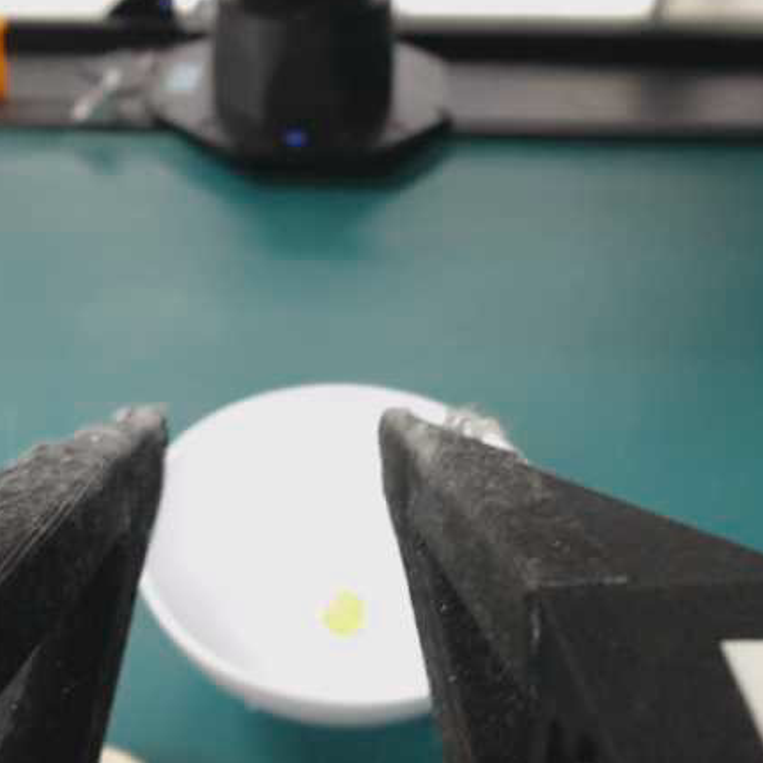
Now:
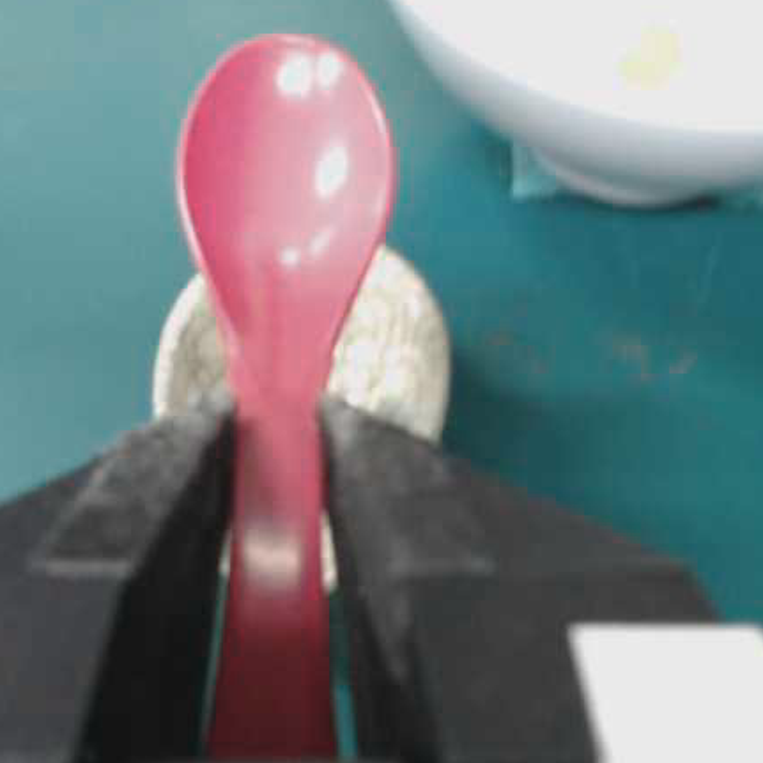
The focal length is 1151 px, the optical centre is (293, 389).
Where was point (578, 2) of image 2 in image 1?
[303, 560]
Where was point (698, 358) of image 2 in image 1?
out of view
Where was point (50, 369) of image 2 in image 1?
out of view
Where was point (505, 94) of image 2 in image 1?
[212, 668]
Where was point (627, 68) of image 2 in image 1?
[328, 616]
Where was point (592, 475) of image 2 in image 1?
out of view
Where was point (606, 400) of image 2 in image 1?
out of view
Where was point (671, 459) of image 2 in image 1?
out of view
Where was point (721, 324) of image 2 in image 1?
out of view
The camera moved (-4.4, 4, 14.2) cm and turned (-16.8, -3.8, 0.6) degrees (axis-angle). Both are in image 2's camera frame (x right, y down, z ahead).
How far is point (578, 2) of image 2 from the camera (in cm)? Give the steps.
Same point in image 1: (303, 560)
Lens distortion: small
With the camera's turn undone = (303, 560) rotated by (16.8, 3.8, -0.6) degrees = (380, 219)
Parallax in y = 219 − 2 = 217 px
Pixels from centre = 219 − 389 = -170 px
Depth = (focal length × move down − pixels from centre × move ahead) / parallax = (1151 × 4 − (-170) × 14.2) / 217 = (4604 − (-2414)) / 217 = 7018 / 217 = 32.3 cm
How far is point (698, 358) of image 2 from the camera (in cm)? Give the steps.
Same point in image 1: out of view, so can't triangulate
Depth by eye ≈ 27.5 cm
